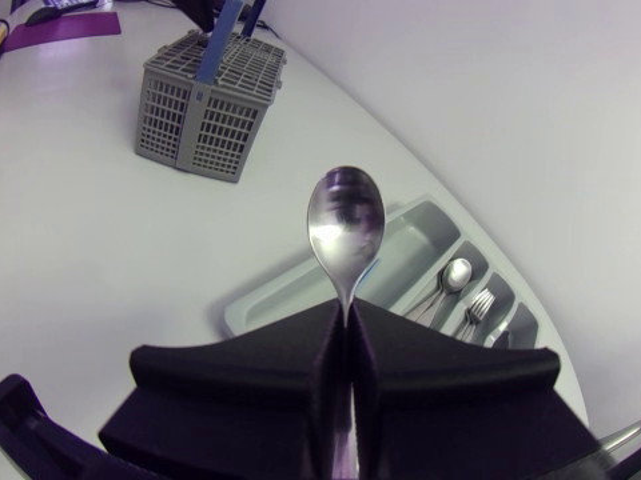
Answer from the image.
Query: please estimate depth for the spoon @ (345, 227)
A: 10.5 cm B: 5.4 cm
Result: A: 10.5 cm
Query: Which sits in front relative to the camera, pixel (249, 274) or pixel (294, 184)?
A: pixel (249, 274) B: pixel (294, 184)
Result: A: pixel (249, 274)
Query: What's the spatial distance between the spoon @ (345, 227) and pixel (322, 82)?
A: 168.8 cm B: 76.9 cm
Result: B: 76.9 cm
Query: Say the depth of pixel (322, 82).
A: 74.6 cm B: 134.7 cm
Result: A: 74.6 cm
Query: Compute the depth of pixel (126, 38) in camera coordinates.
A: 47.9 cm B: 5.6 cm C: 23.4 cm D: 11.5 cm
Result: A: 47.9 cm
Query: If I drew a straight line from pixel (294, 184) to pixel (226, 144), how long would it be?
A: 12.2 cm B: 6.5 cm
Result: A: 12.2 cm
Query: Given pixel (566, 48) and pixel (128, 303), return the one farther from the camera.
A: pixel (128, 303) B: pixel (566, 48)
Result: B: pixel (566, 48)
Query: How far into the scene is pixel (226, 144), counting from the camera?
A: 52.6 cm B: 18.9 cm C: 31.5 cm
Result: C: 31.5 cm
